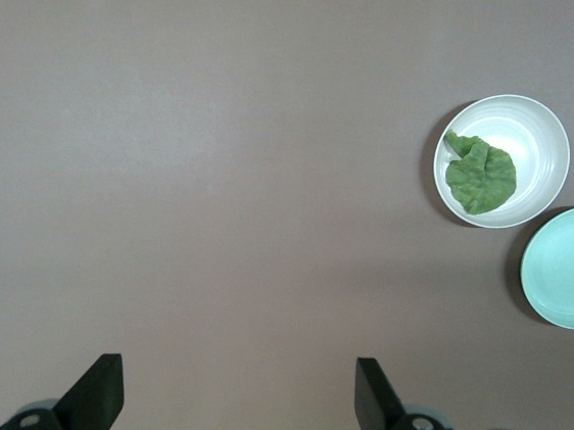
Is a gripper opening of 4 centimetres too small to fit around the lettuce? Yes
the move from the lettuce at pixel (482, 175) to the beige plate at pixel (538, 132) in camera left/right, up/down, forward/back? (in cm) 8.0 centimetres to the right / 6.3 centimetres up / 1.0 centimetres back
